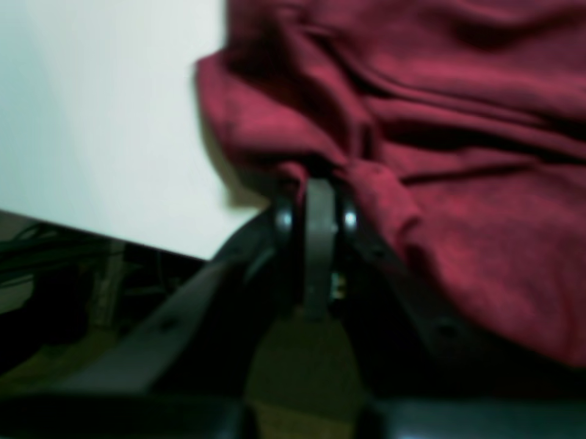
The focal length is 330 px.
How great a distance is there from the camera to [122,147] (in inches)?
4.77

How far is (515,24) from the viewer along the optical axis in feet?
0.35

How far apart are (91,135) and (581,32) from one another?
0.17 metres

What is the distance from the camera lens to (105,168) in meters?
0.12

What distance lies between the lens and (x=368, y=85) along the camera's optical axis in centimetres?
11.1

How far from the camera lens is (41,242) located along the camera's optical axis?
0.57 meters

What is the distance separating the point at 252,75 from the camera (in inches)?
4.44

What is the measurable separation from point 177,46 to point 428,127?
0.303 feet

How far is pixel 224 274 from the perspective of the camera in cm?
7.8

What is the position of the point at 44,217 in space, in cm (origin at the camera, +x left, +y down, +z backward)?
(9.1, -0.1, -12.4)

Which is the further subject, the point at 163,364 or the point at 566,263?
the point at 566,263

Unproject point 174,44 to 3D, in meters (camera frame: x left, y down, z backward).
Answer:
(0.042, -0.062, -0.120)

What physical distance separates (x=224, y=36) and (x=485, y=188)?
0.10m

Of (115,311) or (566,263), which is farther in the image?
(115,311)

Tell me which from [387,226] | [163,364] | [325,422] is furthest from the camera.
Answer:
[325,422]

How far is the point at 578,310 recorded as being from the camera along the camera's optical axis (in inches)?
4.12

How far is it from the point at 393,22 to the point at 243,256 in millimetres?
90

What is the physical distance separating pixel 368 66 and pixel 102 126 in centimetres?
9.6

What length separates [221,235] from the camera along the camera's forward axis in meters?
0.12

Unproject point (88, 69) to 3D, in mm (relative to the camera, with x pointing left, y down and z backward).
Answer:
(74, -54, -123)

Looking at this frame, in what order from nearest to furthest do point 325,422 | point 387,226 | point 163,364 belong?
point 163,364, point 387,226, point 325,422

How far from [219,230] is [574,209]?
0.12m

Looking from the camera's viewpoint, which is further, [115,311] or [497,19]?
[115,311]
